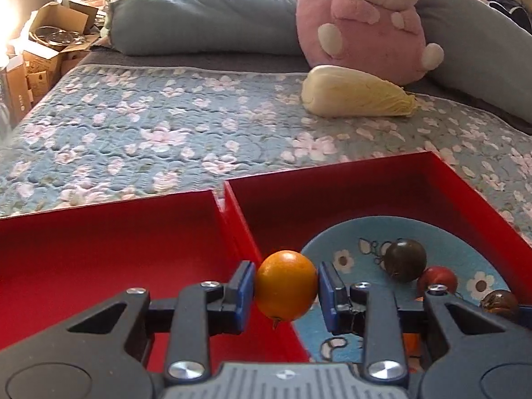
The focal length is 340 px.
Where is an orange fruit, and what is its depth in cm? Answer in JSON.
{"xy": [286, 290], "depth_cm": 13.0}
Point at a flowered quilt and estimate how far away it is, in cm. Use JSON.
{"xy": [161, 133], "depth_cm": 42.2}
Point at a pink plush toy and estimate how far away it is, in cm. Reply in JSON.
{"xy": [371, 11], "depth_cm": 58.3}
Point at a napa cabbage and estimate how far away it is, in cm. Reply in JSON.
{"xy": [355, 93], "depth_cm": 50.3}
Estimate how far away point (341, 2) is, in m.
0.585
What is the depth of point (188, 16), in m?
0.634
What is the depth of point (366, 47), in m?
0.602
